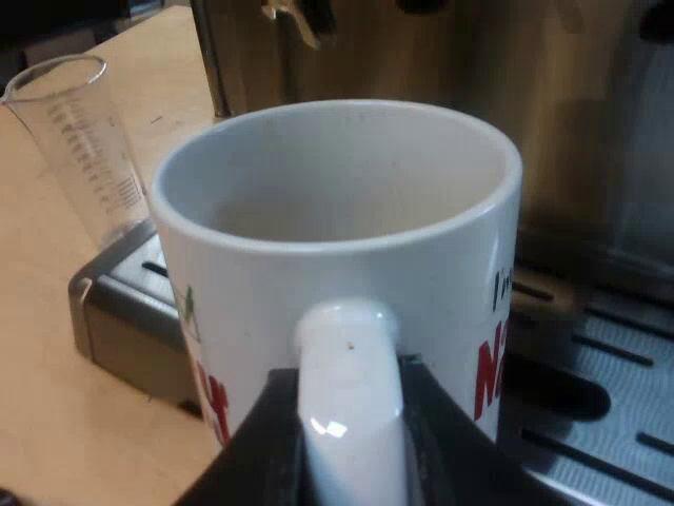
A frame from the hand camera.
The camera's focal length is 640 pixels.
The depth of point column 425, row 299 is 4.7 in.
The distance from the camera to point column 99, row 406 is 12.5 in.
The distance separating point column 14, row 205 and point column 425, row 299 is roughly 17.0 in.
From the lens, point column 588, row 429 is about 8.5 in away.
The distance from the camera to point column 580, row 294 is 10.3 in.
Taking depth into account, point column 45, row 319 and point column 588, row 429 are 11.7 in apart.
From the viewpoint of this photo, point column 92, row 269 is 12.2 in away.
